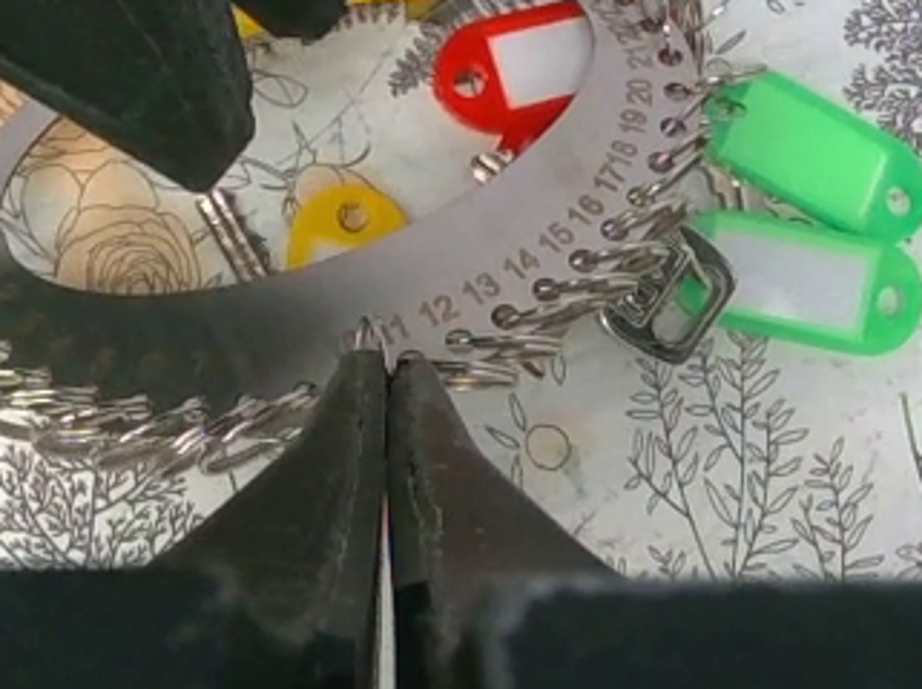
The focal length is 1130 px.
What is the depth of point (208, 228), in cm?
20.5
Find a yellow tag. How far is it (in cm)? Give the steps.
Pixel: (348, 216)
Opposite edges: (291, 236), (388, 200)
Span in the image = √((388 - 291)² + (236 - 200)²) = 103 px
True span ≈ 1.9 cm
Depth = focal length × true span / span in the image = 1130 × 1.9 / 103 = 20.8 cm
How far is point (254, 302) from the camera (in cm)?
16.7
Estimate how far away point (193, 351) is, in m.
0.164
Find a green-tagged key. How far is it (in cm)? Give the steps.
Pixel: (822, 288)
Opposite edges: (793, 339), (816, 224)
Span in the image = √((816 - 793)² + (339 - 224)²) = 117 px
True span ≈ 2.2 cm
Depth = focal length × true span / span in the image = 1130 × 2.2 / 117 = 21.2 cm
